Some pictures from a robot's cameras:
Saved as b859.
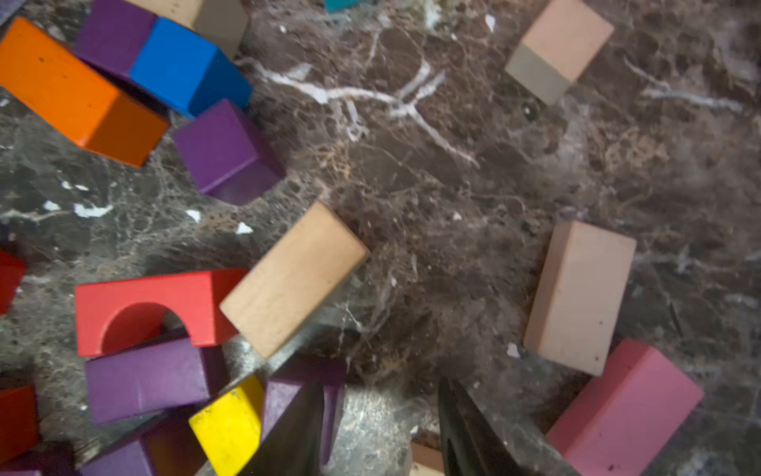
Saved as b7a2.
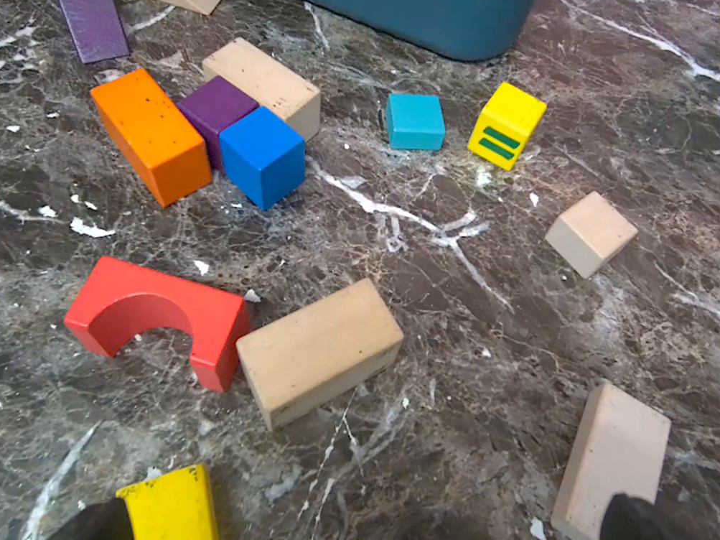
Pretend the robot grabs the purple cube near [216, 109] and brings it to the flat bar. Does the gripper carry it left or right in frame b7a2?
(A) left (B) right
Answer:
(A)
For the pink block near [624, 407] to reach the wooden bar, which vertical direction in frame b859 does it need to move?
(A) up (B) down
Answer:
(A)
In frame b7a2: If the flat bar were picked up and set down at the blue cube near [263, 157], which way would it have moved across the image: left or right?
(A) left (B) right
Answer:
(B)
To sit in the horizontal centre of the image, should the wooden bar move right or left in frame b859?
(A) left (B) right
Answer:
(A)
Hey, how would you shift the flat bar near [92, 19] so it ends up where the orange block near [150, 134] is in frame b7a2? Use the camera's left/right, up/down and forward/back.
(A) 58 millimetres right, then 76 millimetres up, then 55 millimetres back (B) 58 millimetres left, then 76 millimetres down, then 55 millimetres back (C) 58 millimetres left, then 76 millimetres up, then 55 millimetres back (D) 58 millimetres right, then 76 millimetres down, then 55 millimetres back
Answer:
(D)
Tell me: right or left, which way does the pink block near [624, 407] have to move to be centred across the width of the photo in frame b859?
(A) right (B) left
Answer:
(B)
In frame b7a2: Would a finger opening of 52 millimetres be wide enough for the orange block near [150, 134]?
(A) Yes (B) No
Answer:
(A)
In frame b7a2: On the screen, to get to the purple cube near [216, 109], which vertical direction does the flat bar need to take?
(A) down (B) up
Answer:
(A)
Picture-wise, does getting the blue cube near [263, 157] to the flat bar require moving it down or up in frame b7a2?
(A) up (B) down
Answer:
(A)
